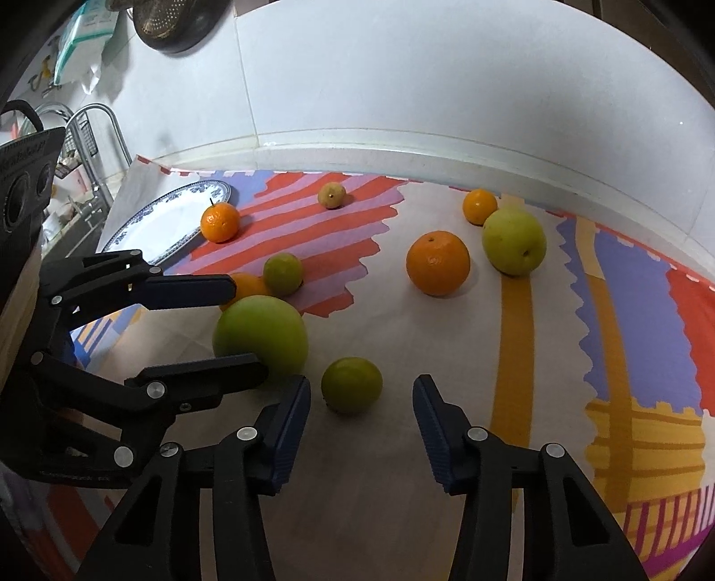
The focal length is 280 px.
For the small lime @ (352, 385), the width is 1.2 inches.
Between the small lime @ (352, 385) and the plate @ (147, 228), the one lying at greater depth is the plate.
